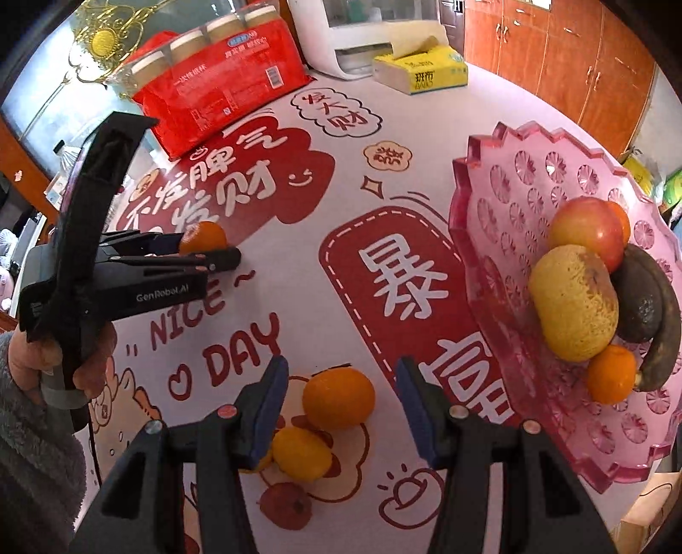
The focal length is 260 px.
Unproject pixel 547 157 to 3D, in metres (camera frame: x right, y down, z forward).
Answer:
(0.182, -0.121, 0.153)

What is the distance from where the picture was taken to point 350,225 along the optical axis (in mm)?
210

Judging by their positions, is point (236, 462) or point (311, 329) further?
point (311, 329)

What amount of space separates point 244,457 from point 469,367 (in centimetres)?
14.2

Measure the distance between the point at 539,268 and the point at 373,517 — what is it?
0.610 ft

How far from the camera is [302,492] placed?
0.404 feet

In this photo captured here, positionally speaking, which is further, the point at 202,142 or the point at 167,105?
the point at 202,142

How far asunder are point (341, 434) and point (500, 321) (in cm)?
11.4

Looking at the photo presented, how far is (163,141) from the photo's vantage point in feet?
0.95

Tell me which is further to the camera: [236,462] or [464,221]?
[464,221]

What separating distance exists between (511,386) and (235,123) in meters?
0.49

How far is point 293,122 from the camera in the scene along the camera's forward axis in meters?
0.31

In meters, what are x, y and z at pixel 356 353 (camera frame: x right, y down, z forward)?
(0.010, 0.039, 0.167)

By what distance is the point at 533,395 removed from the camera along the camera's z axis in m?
0.08

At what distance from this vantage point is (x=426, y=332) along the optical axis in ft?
0.54

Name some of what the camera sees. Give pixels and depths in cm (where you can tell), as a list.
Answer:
- yellow tissue pack (421, 68)
- apple (586, 230)
- yellow fruit (573, 298)
- small red fruit (285, 502): 11.1 cm
- white appliance (362, 30)
- small orange (612, 375)

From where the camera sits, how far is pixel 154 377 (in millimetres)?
181

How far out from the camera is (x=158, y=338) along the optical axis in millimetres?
197
